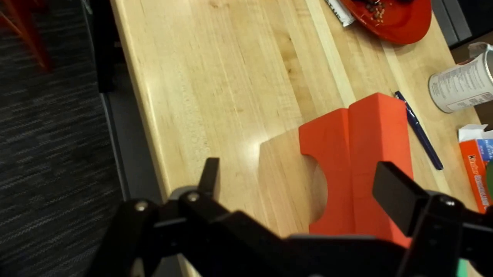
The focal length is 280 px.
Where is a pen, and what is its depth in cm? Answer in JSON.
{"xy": [420, 133], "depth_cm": 44.2}
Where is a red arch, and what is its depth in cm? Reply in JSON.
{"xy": [338, 165], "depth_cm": 28.6}
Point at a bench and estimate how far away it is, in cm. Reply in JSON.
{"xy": [231, 84], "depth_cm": 33.5}
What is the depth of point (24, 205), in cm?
104.1
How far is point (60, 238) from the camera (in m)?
1.061
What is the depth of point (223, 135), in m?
0.313
